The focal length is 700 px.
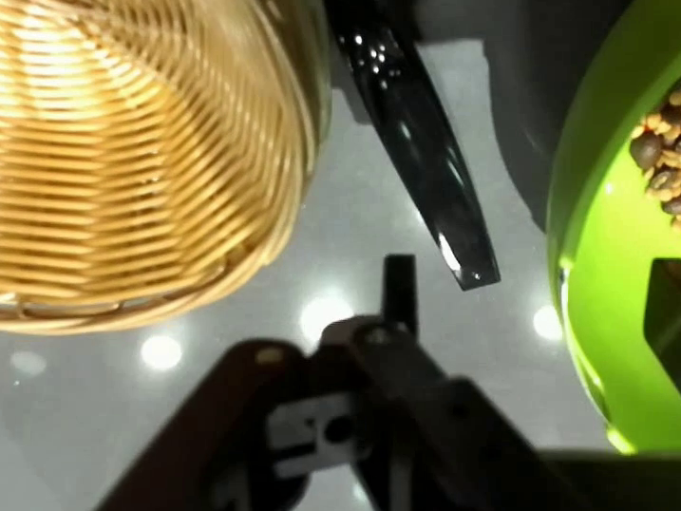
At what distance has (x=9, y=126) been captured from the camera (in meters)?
0.228

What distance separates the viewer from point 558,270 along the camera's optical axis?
15.3cm

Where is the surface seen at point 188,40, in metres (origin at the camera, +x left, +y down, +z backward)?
(0.044, -0.063, -0.207)

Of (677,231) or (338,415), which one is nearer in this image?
(338,415)

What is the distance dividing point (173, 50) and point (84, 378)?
0.191 metres

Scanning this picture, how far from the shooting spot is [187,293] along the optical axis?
0.209 meters

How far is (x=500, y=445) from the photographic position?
0.287 feet

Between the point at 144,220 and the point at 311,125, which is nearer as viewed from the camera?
the point at 311,125

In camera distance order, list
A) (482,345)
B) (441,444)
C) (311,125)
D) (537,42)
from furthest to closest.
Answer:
1. (482,345)
2. (537,42)
3. (311,125)
4. (441,444)

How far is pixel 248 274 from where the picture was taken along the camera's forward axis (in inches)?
7.84

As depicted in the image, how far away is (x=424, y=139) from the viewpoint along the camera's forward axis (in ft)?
0.743

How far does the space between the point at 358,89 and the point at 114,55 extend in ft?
0.239

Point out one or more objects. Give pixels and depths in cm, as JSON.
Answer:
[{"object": "black handle", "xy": [421, 149], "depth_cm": 22.9}]

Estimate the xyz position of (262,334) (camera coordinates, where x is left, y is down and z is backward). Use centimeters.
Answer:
(3.3, 3.5, -31.2)

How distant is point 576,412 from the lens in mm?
330

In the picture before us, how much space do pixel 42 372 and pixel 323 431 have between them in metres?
0.263

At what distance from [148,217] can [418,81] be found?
3.66 inches

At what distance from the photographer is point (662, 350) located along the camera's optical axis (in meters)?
0.157
